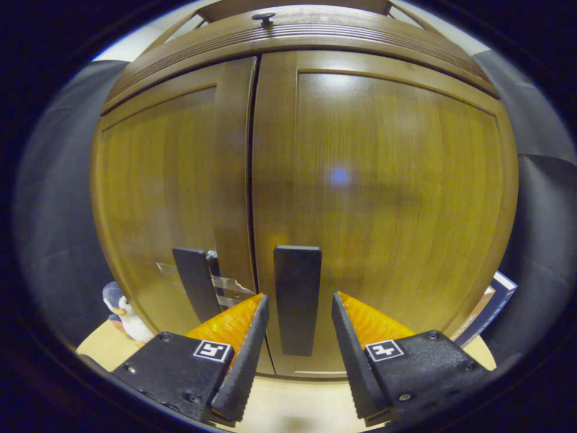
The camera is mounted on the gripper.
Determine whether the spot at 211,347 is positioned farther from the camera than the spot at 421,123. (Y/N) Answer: N
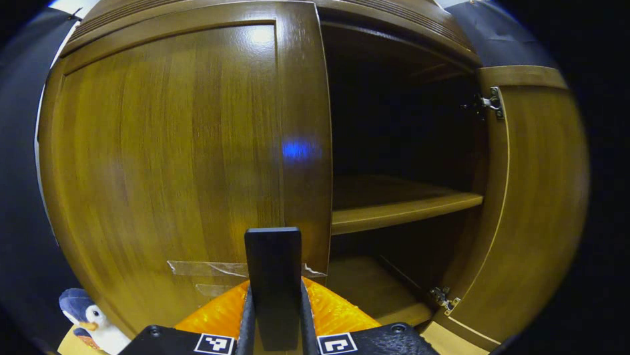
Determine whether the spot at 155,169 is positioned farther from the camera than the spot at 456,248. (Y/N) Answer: N
